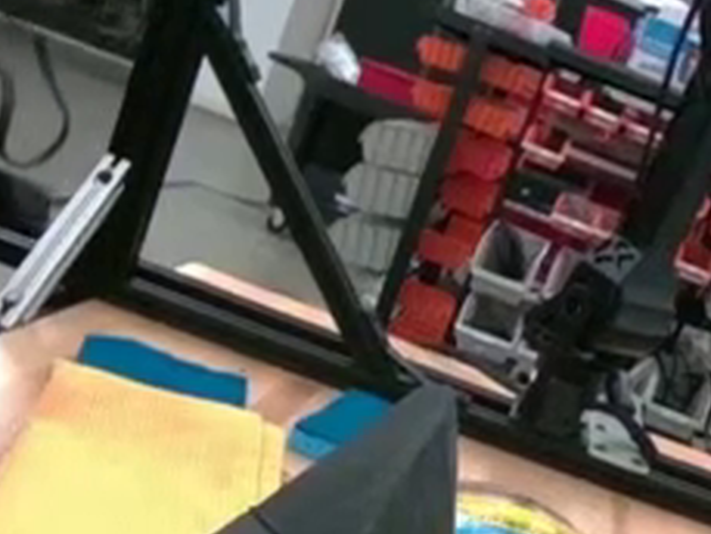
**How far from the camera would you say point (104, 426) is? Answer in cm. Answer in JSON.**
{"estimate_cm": 54.7}

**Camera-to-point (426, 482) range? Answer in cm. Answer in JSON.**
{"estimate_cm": 8.8}

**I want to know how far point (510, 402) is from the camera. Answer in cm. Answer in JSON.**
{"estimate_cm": 81.1}

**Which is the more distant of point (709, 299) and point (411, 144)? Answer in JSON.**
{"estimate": "point (411, 144)"}

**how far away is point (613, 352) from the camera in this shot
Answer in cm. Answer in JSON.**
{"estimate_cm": 75.4}

